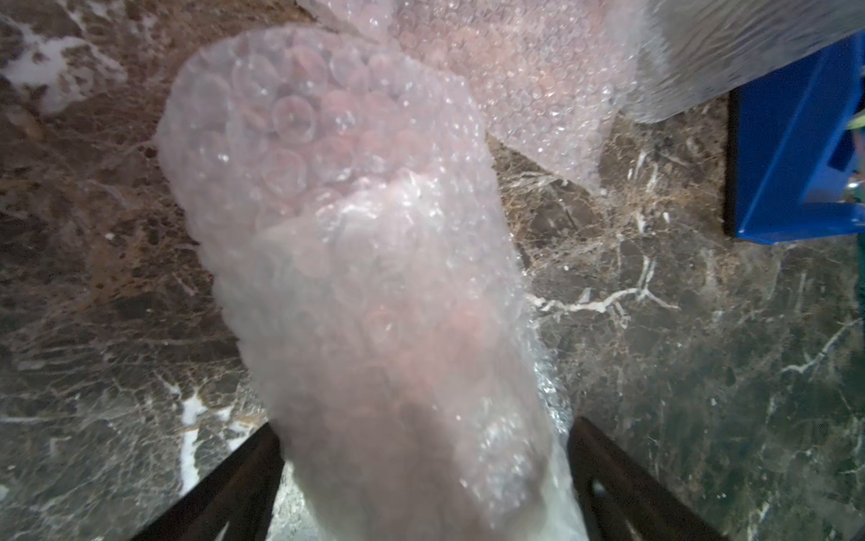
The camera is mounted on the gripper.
Q: Gripper-to-bubble wrap at [545, 61] alignment offset, please.
A: 7.5 cm to the right, then 10.8 cm up.
Q: Given the gripper's current pointing direction, how far ahead of the fingertips is the bubble wrap at [545, 61]?
A: Around 15.8 cm.
